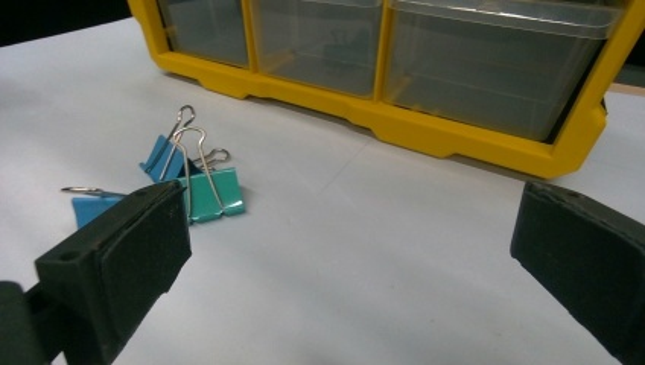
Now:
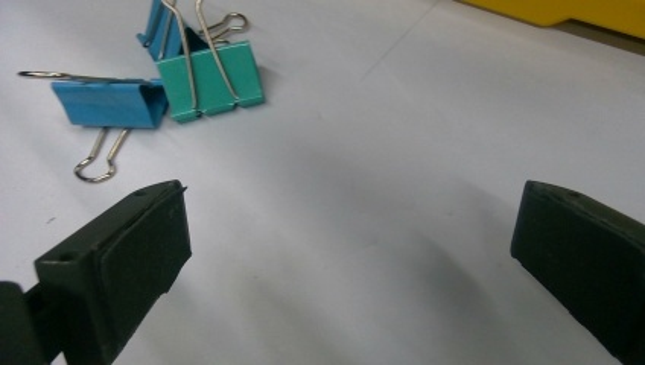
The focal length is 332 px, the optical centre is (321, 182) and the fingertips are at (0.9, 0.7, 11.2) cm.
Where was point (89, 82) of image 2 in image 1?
[107, 197]
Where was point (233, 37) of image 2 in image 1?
[217, 165]
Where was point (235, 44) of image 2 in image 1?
[224, 170]
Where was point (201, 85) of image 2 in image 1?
[195, 199]
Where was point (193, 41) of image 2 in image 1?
[191, 168]
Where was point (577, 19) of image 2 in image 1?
[460, 153]
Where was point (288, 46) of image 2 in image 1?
[262, 172]
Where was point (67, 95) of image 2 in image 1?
[83, 207]
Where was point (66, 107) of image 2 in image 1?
[78, 217]
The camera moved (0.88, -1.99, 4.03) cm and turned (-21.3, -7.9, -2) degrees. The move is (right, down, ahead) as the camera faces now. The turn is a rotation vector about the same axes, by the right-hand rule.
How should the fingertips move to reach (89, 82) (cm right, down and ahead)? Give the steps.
Same point in image 1: (107, 197)
Lens distortion: small
Without the rotation = (107, 197) rotated by (21.3, 7.9, 2) degrees = (159, 66)
Parallax in x = 159 − 89 = 70 px
Pixels from centre = 159 − 321 = -162 px
Depth = (focal length × move right − pixels from centre × move ahead) ÷ parallax = (332 × 0.88 − (-162) × 4.03) ÷ 70 = (292.16 − (-652.86)) ÷ 70 = 945.02 ÷ 70 = 13.5 cm
Right of the camera ≈ -9.6 cm
Down from the camera ≈ -4.1 cm
From the fingertips = (right, down, depth) − fingertips = (-9.6, -4.1, 13.5) − (0.9, 0.7, 11.2) = (-10.5, -4.8, 2.3) cm
Is that point where the fingertips would close? no
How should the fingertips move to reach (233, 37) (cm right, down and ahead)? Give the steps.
Same point in image 1: (217, 165)
Lens distortion: small
Without the rotation = (217, 165) rotated by (21.3, 7.9, 2) degrees = (262, 32)
Parallax in x = 262 − 233 = 29 px
Pixels from centre = 262 − 321 = -59 px
Depth = (focal length × move right − pixels from centre × move ahead) ÷ parallax = (332 × 0.88 − (-59) × 4.03) ÷ 29 = (292.16 − (-237.77)) ÷ 29 = 529.93 ÷ 29 = 18.3 cm
Right of the camera = (x − centre x) × depth ÷ focal length = (233 − 321) × 18.3 ÷ 332 = -4.9 cm
Down from the camera = (y − centre y) × depth ÷ focal length = (37 − 182) × 18.3 ÷ 332 = -8.0 cm
From the fingertips = (right, down, depth) − fingertips = (-4.9, -8.0, 18.3) − (0.9, 0.7, 11.2) = (-5.8, -8.7, 7.1) cm
Is that point where the fingertips would close? no
